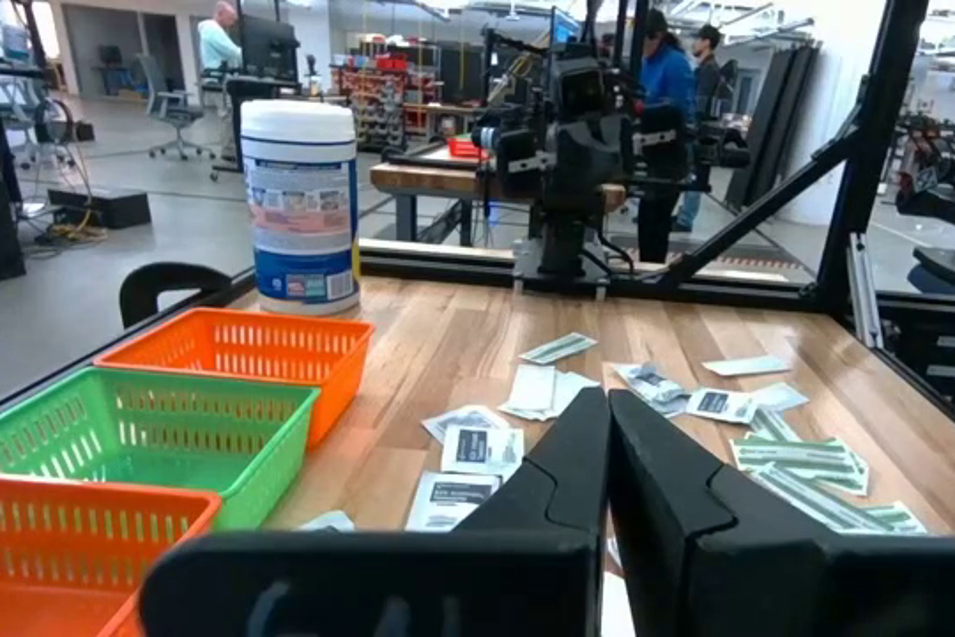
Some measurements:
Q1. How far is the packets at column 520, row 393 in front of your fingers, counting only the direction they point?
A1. 0.348 m

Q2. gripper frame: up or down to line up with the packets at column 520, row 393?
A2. down

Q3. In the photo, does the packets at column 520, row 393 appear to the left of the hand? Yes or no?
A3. yes

